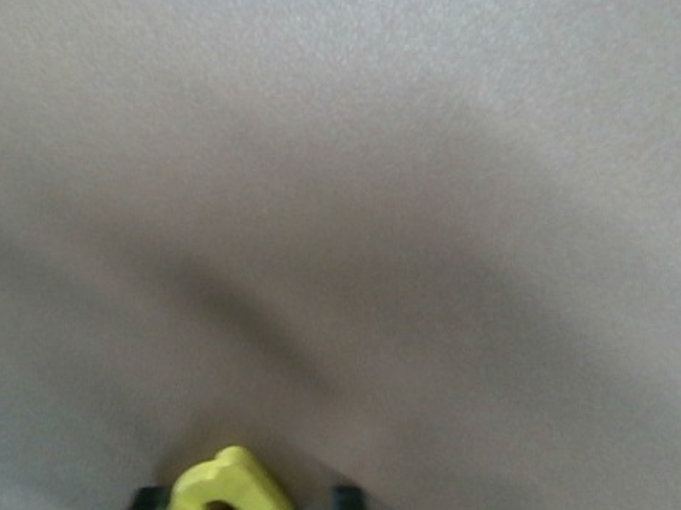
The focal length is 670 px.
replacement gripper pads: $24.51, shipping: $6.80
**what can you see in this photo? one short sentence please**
there's a yellow piece with a hole in it between two black tips, over a plain greyish-brown surface.

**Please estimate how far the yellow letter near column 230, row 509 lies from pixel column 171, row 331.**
Roughly 4.3cm.

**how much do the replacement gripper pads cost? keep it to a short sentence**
the replacement gripper pads cost $24.51.

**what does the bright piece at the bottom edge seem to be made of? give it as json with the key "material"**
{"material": "plastic"}

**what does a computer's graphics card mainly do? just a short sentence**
it mainly does the work of rendering images for the display.

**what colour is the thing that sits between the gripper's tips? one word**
yellow

